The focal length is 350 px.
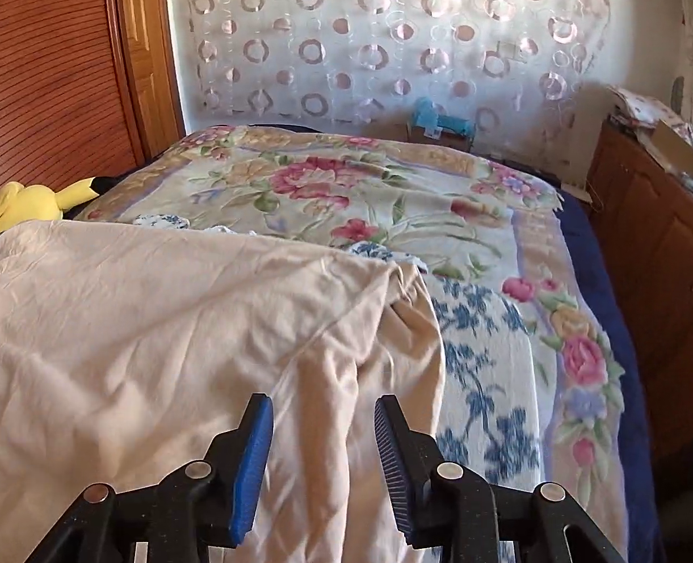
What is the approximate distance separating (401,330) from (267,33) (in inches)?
77.36

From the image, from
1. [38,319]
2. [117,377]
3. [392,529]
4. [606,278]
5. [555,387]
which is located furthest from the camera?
[606,278]

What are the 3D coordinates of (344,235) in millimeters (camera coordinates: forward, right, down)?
(760, -4, -100)

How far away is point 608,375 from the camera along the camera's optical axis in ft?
1.658

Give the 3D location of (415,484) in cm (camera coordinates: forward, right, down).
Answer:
(7.2, 1.7, 4.8)

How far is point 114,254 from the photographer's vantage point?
0.866 ft

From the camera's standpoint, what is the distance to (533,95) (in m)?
1.392

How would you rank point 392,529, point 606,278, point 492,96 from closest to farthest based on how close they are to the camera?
point 392,529 < point 606,278 < point 492,96

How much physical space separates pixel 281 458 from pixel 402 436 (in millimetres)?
81

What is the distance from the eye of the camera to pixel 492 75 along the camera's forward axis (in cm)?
141.8

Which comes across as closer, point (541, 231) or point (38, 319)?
point (38, 319)

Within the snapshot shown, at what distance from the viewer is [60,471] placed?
12.5cm

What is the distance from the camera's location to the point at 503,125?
5.079 feet

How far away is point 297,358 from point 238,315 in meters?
0.048

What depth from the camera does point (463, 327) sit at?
0.743 feet

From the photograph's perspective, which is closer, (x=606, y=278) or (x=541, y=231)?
(x=606, y=278)

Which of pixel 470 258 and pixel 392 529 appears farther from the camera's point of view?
pixel 470 258

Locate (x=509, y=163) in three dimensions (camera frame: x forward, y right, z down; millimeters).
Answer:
(1553, 816, -603)

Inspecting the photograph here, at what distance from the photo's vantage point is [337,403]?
0.522 feet

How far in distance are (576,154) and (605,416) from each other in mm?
1610

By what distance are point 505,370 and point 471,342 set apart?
0.029 metres

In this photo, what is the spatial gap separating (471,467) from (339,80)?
1898 mm

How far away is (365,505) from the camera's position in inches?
5.28
